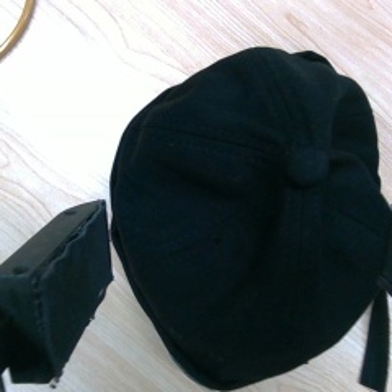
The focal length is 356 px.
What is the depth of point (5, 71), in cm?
24.5
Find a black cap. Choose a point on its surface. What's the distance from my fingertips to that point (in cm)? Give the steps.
Where the fingertips would meet: pixel (244, 216), depth ≈ 11.2 cm
Black cap: pixel (247, 213), depth ≈ 16.0 cm
Forward = object depth − fingertip depth = 16.0 − 11.2 = 4.8 cm
Right of the fingertips ≈ 0.5 cm
Down from the fingertips ≈ 0.1 cm
Straight-line distance = √(forward² + right² + down²) = √(4.8² + 0.5² + 0.1²) = 4.8 cm
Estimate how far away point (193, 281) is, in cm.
16.9
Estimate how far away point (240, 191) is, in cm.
16.0
